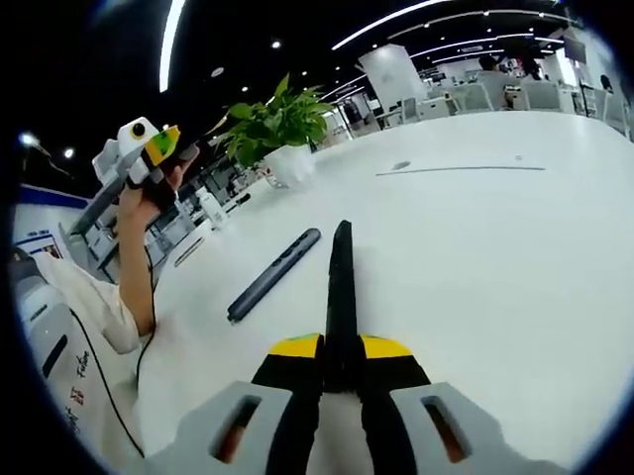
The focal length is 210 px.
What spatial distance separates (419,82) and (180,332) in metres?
5.67

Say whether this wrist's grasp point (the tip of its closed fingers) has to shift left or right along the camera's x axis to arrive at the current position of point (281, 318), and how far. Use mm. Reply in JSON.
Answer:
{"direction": "left", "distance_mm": 59}

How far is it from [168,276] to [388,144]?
895mm

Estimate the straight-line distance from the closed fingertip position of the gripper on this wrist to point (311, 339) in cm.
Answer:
4.1

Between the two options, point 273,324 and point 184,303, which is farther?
point 184,303

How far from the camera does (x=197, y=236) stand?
3.100 ft

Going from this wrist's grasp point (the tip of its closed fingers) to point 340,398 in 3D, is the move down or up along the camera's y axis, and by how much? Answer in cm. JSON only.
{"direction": "down", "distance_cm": 3.4}

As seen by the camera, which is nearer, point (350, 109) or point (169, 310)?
point (169, 310)

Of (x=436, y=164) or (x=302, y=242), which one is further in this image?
(x=436, y=164)

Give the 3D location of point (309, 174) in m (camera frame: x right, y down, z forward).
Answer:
(-0.082, -0.227, 0.667)

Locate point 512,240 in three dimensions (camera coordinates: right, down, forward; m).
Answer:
(0.140, -0.001, 0.120)

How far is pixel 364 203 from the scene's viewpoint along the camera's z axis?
11.58 inches

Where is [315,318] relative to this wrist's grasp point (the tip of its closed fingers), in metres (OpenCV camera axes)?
(-0.026, 0.005, 0.031)

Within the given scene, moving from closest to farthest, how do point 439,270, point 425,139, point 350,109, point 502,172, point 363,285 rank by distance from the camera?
point 439,270 < point 363,285 < point 502,172 < point 425,139 < point 350,109

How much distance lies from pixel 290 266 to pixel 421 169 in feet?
0.83

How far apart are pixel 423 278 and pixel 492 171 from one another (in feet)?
0.66

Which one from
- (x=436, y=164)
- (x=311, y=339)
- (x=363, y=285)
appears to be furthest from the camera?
(x=436, y=164)

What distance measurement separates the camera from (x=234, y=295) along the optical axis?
0.25 metres

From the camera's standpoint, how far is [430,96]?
3.58m

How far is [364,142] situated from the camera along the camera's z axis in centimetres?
82.2

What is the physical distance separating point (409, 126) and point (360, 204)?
0.69 meters

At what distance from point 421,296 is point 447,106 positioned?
3.11 m

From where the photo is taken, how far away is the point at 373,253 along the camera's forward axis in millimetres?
193

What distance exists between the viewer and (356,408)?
0.09 m

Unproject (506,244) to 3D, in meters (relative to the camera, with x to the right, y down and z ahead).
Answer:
(0.134, 0.002, 0.121)

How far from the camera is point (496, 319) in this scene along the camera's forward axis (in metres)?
0.09

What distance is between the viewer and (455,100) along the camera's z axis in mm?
1730
